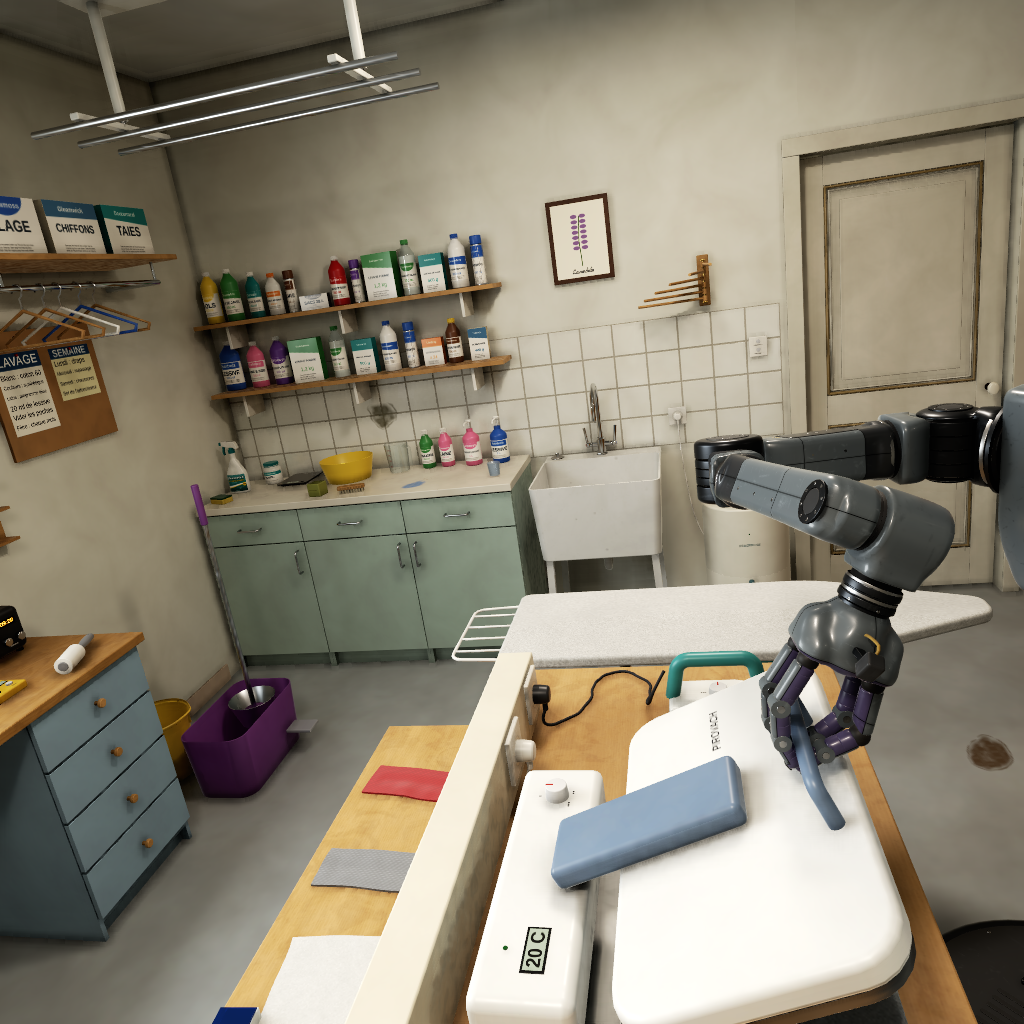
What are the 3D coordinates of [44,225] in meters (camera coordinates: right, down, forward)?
(-1.581, -0.969, 2.572)

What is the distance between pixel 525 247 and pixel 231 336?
59.44 inches

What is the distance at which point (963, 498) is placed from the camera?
11.803 feet

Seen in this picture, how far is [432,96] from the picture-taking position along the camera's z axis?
3.394 metres

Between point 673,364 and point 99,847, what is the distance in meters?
2.910

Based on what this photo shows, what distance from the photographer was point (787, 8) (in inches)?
119.93

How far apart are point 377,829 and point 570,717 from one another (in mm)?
434

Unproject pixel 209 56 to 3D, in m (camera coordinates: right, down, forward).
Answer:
(-1.344, -2.023, 3.377)

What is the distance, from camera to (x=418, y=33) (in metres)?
3.325

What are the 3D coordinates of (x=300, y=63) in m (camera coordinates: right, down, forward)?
(-0.961, -2.038, 3.455)

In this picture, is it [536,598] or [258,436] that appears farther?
[258,436]

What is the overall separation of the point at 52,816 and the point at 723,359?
308.0 cm

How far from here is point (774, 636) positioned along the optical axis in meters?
1.713

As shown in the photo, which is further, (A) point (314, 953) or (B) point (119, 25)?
(B) point (119, 25)

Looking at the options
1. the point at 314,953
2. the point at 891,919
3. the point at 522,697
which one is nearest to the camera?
the point at 891,919

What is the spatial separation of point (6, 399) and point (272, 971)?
7.686ft

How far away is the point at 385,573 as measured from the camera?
11.807 ft

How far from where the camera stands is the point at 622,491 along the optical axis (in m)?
3.175

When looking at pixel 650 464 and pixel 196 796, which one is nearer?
pixel 196 796

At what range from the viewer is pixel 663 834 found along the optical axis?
34.17 inches

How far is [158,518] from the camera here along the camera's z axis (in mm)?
3442

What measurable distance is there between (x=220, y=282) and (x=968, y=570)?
12.847ft

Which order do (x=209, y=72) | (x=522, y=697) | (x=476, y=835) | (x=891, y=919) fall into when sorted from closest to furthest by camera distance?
(x=891, y=919) < (x=476, y=835) < (x=522, y=697) < (x=209, y=72)
